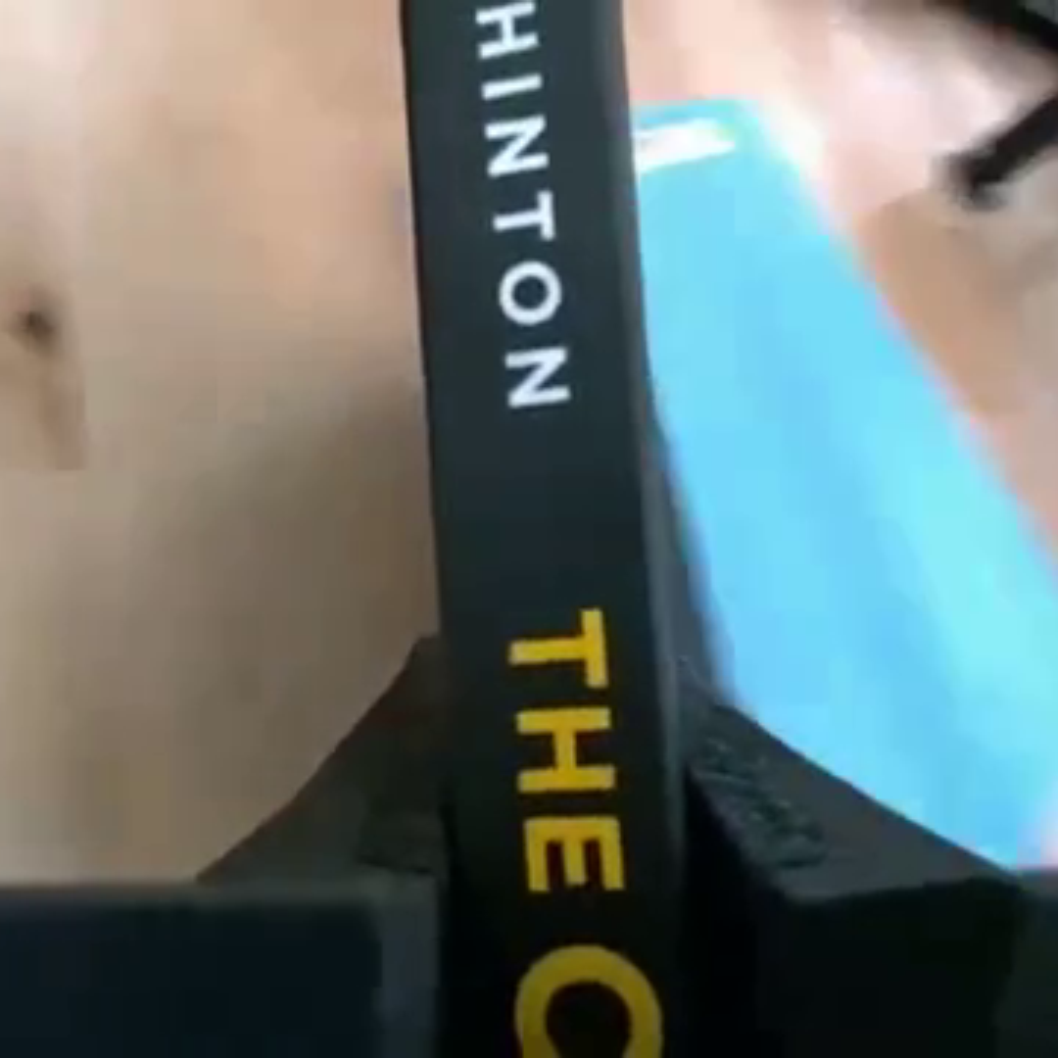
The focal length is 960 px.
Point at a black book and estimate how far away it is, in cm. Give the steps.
Position in the image: (565, 759)
Edge pixels: (440, 531), (660, 522)
Apparent size = √((660 - 440)² + (531 - 522)²) = 220 px
Actual size ≈ 1.4 cm
Distance from the camera = focal length · actual size / apparent size = 960 · 1.4 / 220 = 6.1 cm
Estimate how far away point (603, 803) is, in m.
0.06
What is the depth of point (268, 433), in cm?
18.1
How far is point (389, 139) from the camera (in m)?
0.23
